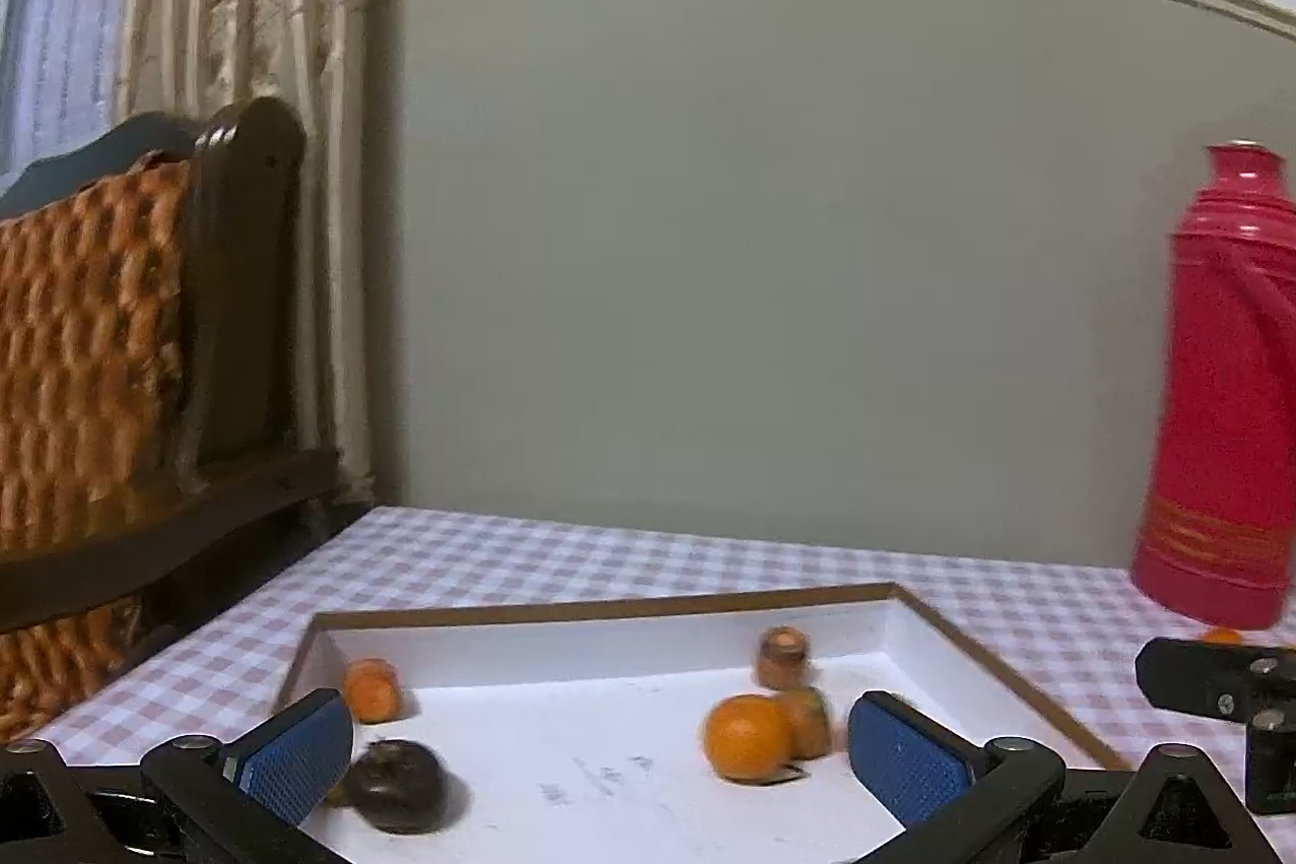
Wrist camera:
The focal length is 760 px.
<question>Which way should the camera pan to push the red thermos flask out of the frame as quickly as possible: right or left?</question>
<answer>left</answer>
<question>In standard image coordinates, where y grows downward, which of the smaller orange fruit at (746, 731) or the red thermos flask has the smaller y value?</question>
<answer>the red thermos flask</answer>
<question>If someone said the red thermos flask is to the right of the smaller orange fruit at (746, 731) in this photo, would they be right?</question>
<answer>yes</answer>
